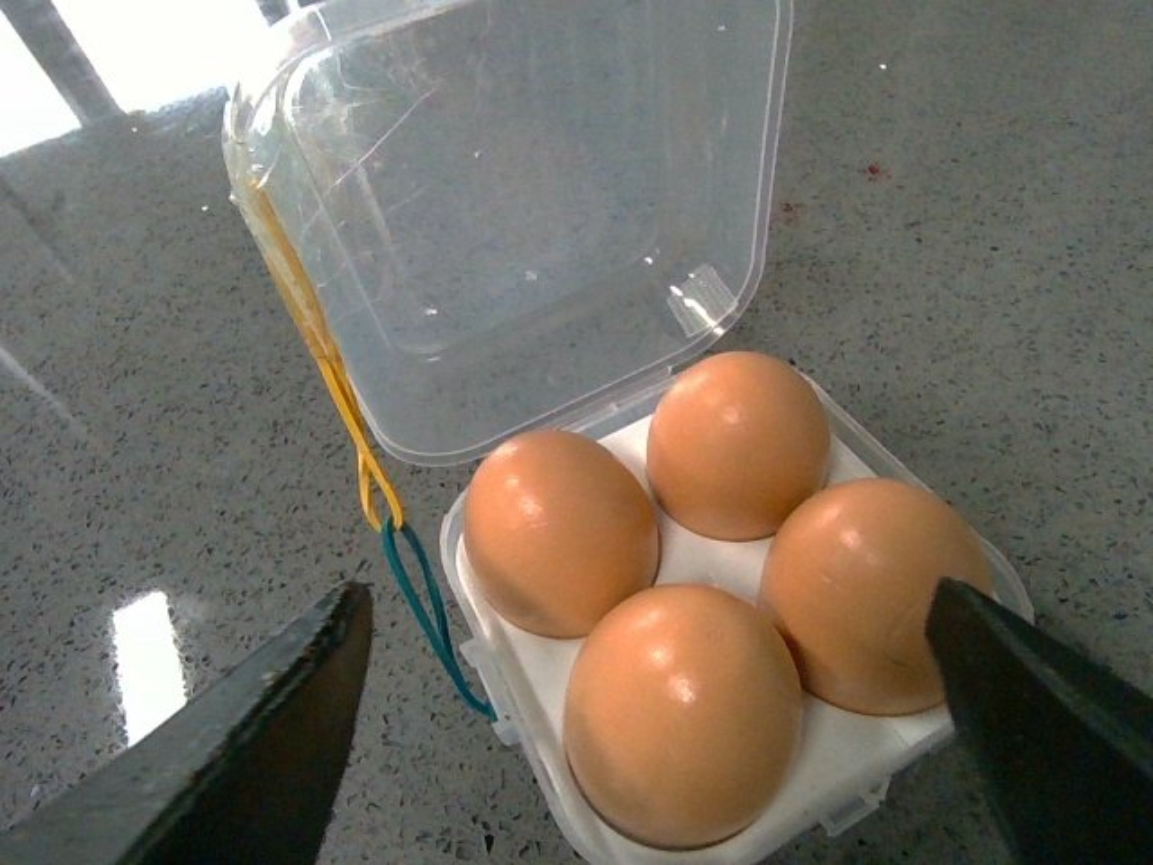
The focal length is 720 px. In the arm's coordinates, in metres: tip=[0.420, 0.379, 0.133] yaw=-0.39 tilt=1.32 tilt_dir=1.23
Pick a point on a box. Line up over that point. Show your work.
Box: at (818, 792)
Going straight down, the gripper lands at: (643, 657)
Gap right in the image ≈ 0.027 m
Gap up in the image ≈ -0.011 m
Image right, in the arm's axes = (cos(yaw), sin(yaw)) = (cos(-0.39), sin(-0.39)) = (0.925, -0.380)
Image up, in the arm's axes = (-sin(yaw), cos(yaw)) = (0.380, 0.925)
Move = gap right × image right + gap up × image up = 0.027 × (0.925, -0.380) + (-0.011) × (0.380, 0.925) = (0.021, -0.020) m
Target = tip + move = (0.420, 0.379) + (0.021, -0.020) = (0.441, 0.359) m
Length of the move = √(0.021² + (-0.020)²) = 0.029 m
Lined up before moving (within 0.02 m)? 0.029 ≥ 0.02, so no
